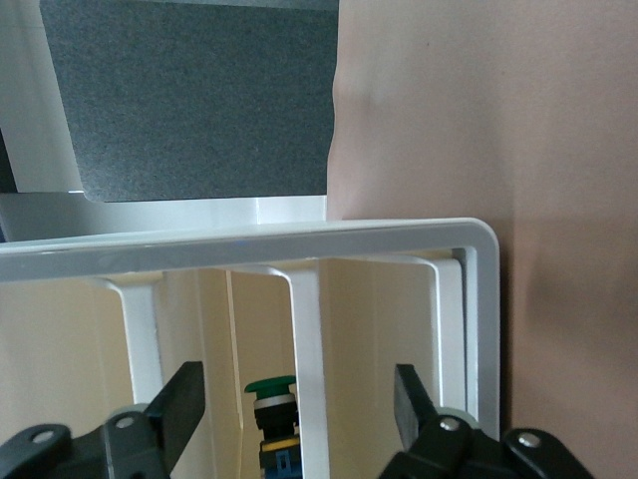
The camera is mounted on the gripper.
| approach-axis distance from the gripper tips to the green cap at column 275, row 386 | 9.1 centimeters. |
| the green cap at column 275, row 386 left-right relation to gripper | Left. |
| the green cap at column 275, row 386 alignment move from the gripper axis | 2.1 centimeters left, 4.2 centimeters down. |
